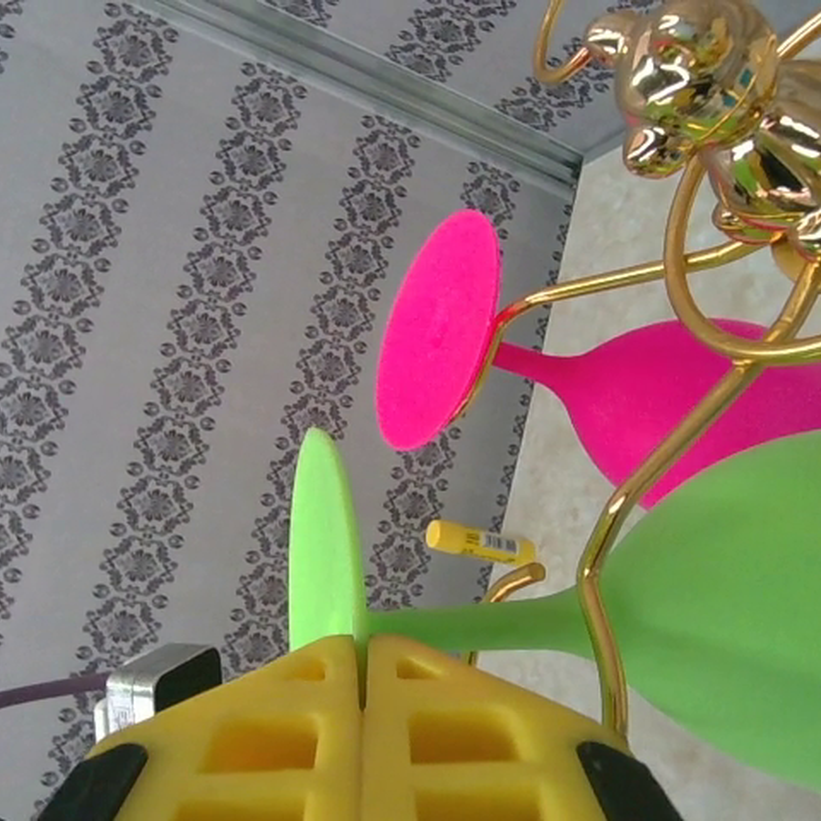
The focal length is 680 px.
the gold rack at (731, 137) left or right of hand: Right.
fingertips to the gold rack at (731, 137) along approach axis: 38 mm.
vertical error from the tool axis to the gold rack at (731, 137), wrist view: Up 67 mm.
